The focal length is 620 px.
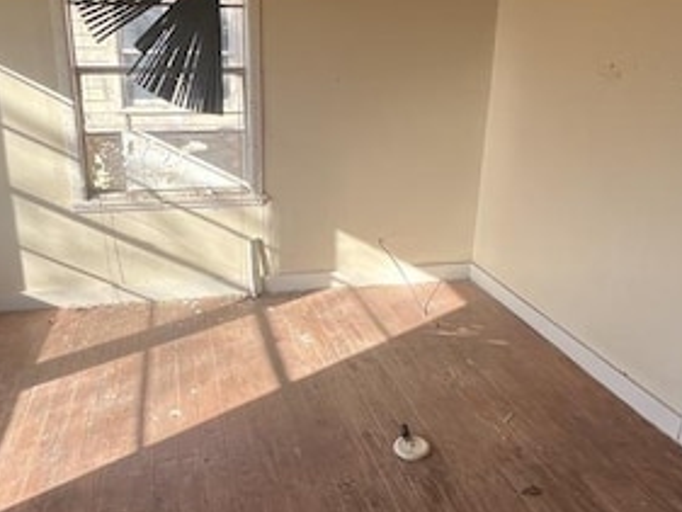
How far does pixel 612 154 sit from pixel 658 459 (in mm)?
1325

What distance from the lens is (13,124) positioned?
3.28 m

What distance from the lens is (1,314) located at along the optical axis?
3.56 metres

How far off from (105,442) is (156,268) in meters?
1.45

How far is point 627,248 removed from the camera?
9.35 feet

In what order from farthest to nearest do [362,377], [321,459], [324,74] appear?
[324,74]
[362,377]
[321,459]

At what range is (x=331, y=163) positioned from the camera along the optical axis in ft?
12.5

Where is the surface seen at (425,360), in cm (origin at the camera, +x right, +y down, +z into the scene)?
(43, 53, 323)

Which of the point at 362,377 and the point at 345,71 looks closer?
the point at 362,377

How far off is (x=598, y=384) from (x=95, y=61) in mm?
3049

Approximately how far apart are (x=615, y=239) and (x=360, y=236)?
5.18ft

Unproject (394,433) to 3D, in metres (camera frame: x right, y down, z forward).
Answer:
(0.22, 0.73, 2.62)

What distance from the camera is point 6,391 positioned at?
2.80m

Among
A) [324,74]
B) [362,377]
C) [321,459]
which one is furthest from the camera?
[324,74]

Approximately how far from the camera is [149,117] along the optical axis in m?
3.48

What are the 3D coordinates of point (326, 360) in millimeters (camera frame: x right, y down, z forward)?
(-82, 529, 3195)

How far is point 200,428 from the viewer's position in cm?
260

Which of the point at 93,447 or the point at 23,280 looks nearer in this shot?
the point at 93,447

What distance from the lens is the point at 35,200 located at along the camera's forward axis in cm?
344

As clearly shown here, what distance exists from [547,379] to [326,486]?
1.33 metres

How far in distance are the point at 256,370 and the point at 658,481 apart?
5.79ft

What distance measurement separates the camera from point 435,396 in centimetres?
290
